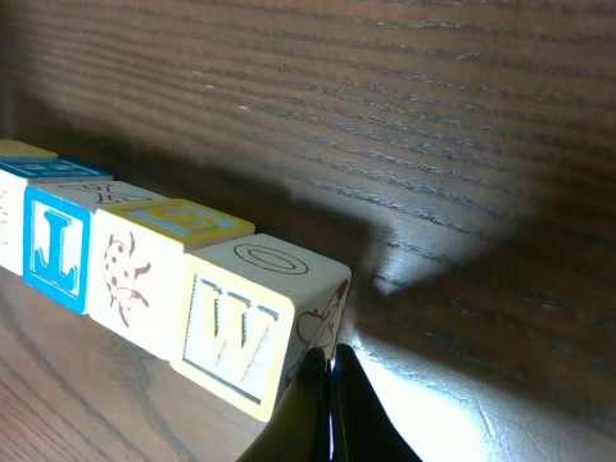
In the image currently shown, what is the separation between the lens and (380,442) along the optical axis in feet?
0.19

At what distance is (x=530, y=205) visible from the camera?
3.36 inches

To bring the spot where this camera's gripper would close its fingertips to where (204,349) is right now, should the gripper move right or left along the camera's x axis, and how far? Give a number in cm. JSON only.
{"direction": "left", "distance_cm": 2.5}

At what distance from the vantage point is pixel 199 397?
140mm

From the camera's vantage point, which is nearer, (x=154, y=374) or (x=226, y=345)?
(x=226, y=345)

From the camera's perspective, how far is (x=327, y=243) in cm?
10.9

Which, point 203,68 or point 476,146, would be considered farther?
point 203,68

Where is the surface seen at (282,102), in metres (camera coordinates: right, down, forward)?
(-0.006, -0.034, 0.110)

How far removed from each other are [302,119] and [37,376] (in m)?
0.17

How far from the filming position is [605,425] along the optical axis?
84 mm

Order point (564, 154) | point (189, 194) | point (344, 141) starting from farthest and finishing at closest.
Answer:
1. point (189, 194)
2. point (344, 141)
3. point (564, 154)

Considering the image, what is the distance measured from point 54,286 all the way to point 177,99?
0.06 metres

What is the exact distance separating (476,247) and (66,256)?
0.10 meters

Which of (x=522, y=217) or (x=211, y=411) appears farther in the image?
(x=211, y=411)

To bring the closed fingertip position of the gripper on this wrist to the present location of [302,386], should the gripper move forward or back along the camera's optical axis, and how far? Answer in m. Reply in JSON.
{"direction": "back", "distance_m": 0.019}

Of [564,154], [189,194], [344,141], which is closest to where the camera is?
[564,154]

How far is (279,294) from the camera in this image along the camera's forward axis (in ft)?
0.26

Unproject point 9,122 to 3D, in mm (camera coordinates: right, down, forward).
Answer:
(-119, -43, 169)

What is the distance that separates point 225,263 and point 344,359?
0.105 feet

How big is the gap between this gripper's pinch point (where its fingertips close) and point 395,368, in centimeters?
2.2

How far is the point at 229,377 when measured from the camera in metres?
0.09

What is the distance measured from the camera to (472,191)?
0.09m

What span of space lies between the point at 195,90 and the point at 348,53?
0.05 meters

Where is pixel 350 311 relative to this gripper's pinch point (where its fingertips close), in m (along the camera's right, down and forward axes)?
(0.008, -0.014, 0.014)

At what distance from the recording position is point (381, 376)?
0.11 m

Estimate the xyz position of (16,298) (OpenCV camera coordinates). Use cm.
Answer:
(-12.8, 3.0, 18.5)

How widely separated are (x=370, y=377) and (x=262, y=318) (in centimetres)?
4.2
